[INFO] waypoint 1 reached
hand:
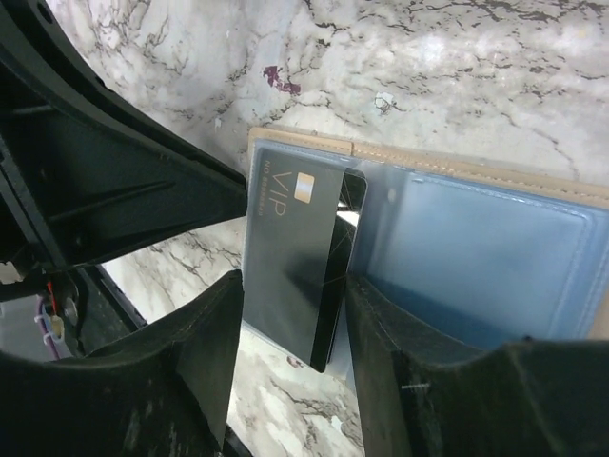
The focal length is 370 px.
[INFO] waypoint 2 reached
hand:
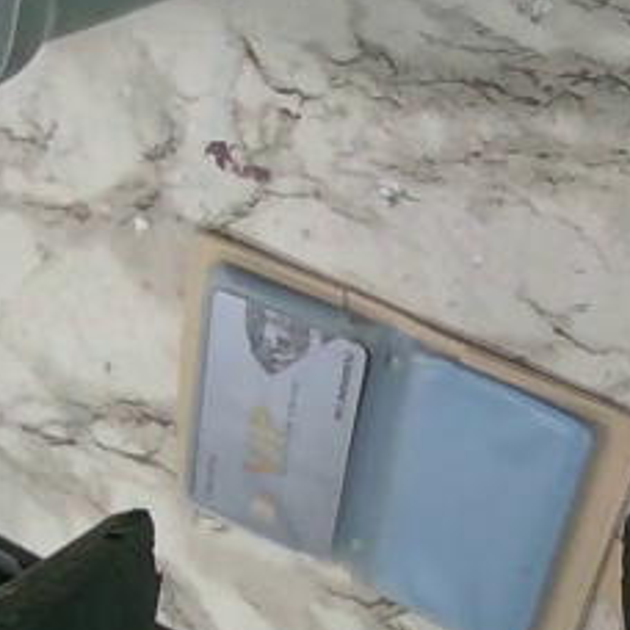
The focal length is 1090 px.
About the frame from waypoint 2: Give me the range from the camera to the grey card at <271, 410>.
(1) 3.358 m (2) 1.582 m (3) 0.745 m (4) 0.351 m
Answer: 4
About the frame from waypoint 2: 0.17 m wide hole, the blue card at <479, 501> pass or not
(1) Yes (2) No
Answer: 1
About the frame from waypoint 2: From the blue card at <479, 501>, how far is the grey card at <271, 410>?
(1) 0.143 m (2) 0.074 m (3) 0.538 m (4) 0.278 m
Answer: 2
